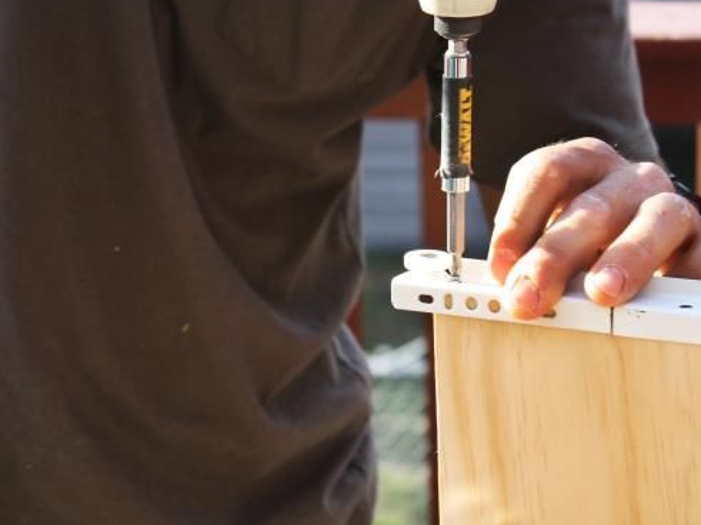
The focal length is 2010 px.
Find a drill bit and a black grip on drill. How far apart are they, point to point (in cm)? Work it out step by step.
Drill bit: at (457, 147), depth ≈ 103.7 cm
Black grip on drill: at (457, 127), depth ≈ 103.8 cm
Gap across the image ≈ 1.0 cm
Depth gap = 103.8 − 103.7 = 0.1 cm
Distance = √(gap across the image² + depth gap²) = √(1.0² + 0.1²) = 1.0 cm
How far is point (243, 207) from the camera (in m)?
1.291
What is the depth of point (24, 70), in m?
1.170
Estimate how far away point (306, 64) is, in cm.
127.9
